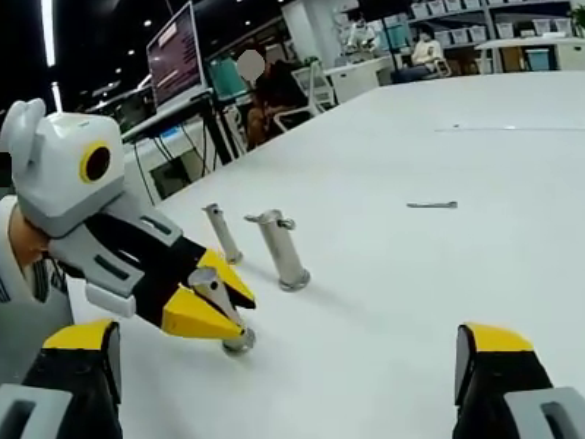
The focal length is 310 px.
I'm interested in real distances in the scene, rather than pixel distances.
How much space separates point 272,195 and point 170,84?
22.71 inches

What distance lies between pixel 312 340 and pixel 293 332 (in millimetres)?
17

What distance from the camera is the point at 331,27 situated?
5222mm

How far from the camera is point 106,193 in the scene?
0.180 m

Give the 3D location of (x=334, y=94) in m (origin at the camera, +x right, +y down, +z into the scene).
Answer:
(0.520, -1.493, 3.505)

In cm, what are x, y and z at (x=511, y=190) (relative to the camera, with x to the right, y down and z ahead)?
(21.9, -2.3, 25.4)

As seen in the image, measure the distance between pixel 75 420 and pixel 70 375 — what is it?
26mm

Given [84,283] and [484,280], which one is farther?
[84,283]

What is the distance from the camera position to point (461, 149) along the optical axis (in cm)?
37.6

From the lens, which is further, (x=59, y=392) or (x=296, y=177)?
(x=296, y=177)

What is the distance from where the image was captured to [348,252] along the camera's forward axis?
0.269 meters

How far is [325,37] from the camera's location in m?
5.396

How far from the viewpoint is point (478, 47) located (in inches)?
83.64

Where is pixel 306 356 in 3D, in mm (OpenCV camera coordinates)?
(10, 87, 183)

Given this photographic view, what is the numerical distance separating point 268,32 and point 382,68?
3.266 meters

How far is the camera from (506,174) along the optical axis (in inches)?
11.04

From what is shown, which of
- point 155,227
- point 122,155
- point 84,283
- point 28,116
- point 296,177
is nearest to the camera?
point 28,116

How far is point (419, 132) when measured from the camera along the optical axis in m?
0.491

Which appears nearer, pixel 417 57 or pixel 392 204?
pixel 392 204

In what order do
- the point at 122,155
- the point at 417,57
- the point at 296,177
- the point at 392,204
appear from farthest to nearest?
the point at 417,57, the point at 296,177, the point at 392,204, the point at 122,155

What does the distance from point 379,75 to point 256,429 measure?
4.037 meters

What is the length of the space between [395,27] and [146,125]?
386.5 centimetres

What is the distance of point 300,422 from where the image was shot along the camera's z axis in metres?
0.142
